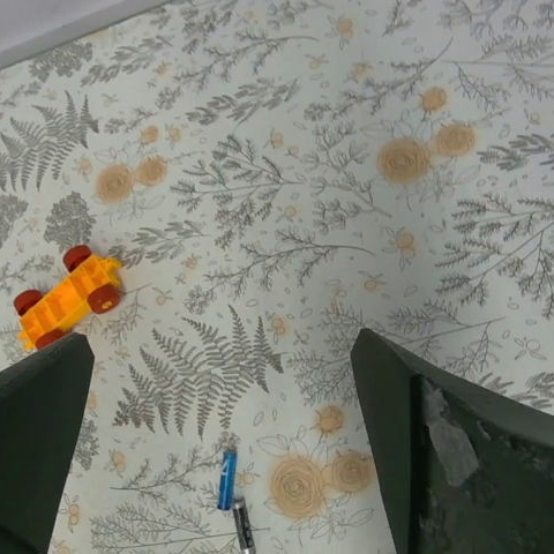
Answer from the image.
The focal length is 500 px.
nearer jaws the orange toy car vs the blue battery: The blue battery
